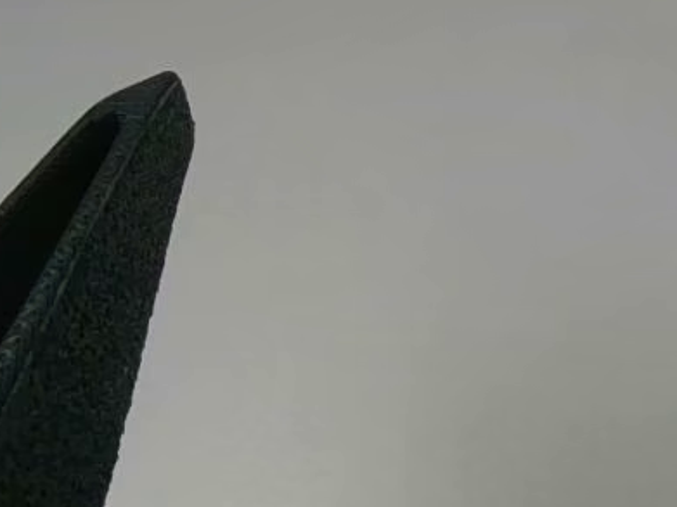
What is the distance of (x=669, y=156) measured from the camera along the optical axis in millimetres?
296

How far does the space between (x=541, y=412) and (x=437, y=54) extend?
0.138 metres

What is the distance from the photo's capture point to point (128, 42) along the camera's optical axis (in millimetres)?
377

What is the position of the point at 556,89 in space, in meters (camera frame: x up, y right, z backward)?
(0.049, 0.065, -0.324)

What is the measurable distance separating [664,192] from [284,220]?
0.331ft

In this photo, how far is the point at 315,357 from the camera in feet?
0.890

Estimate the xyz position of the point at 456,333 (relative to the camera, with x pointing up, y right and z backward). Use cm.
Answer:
(-1.9, 2.9, -26.8)

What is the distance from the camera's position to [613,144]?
0.994 feet

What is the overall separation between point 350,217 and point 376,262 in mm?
19

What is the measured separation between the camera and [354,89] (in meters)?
0.340

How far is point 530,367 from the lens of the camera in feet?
0.844

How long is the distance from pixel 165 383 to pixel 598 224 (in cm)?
11.2

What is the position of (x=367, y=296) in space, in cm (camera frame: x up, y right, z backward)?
(-1.0, 0.9, -28.1)

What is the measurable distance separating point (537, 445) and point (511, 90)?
4.87 inches

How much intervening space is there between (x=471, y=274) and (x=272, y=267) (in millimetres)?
52

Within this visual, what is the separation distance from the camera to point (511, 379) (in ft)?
0.841

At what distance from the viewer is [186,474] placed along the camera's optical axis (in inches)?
10.11

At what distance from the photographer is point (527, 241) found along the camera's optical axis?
0.284m
